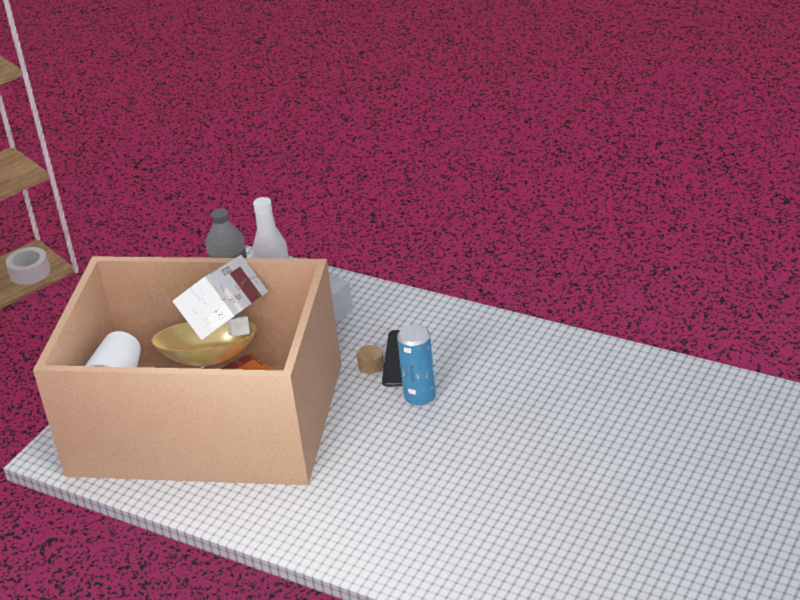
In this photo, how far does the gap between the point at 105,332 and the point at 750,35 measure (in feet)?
9.921

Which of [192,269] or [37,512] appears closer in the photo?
[192,269]

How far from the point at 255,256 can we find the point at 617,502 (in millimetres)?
788

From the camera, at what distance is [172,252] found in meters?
4.265

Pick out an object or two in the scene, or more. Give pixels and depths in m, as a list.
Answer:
- can [416, 365]: 2.476 m
- box [220, 296]: 2.335 m

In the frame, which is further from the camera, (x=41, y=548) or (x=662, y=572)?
(x=41, y=548)

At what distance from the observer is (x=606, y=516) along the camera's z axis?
7.517ft

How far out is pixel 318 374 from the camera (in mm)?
2460

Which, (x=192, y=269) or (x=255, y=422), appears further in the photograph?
(x=192, y=269)

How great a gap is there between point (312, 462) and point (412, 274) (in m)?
1.693

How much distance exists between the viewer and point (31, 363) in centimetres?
391.3

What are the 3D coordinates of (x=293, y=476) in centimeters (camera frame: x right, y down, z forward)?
(-16.5, 27.4, 239.5)

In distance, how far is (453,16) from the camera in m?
5.285

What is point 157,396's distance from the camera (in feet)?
7.659

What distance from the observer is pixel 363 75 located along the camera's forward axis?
16.400 feet

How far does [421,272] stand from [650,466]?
1776 millimetres

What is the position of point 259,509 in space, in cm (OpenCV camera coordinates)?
(-21.6, 32.1, 236.9)

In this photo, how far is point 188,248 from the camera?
14.022 ft
